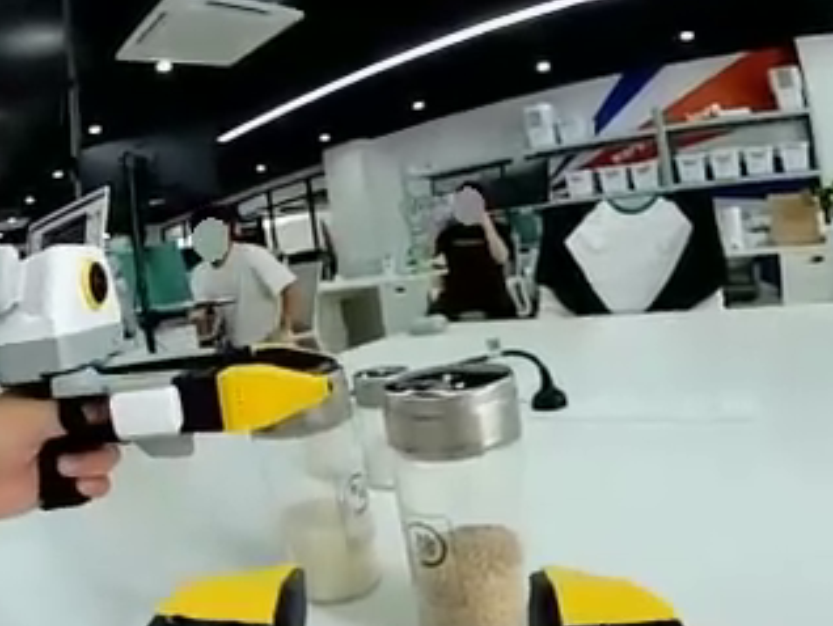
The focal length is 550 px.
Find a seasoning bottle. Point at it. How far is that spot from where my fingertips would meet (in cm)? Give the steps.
Where the fingertips would meet: at (462, 548), depth: about 12.8 cm
Seasoning bottle: at (454, 417), depth: about 19.3 cm
Ahead = object depth - fingertip depth = 19.3 - 12.8 = 6.5 cm
Right of the fingertips: about 0.2 cm
Down from the fingertips: about -2.2 cm
Distance = sqrt(ahead^2 + right^2 + down^2) = sqrt(6.5^2 + 0.2^2 + (-2.2)^2) = 6.9 cm
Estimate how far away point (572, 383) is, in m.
0.623
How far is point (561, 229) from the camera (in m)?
1.357
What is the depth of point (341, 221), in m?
5.741
